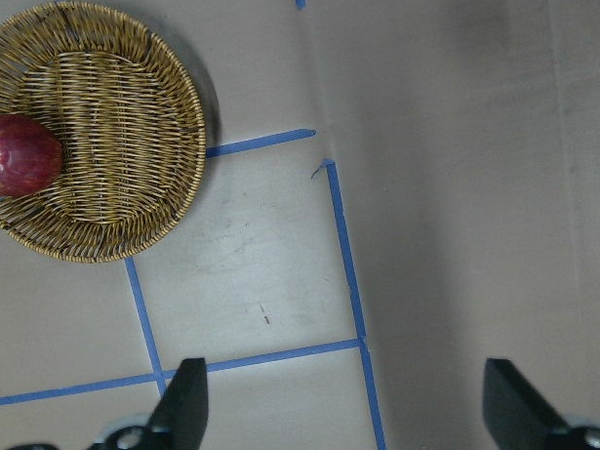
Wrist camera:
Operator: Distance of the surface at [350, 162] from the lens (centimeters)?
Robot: 47.4 cm
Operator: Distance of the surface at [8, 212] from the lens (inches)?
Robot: 18.4 in
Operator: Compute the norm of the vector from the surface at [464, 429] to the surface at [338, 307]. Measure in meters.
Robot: 0.208 m
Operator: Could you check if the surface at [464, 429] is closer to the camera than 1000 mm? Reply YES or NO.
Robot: YES
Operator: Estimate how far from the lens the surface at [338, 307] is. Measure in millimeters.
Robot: 502 mm
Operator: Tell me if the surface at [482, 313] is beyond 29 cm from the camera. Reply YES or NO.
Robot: YES
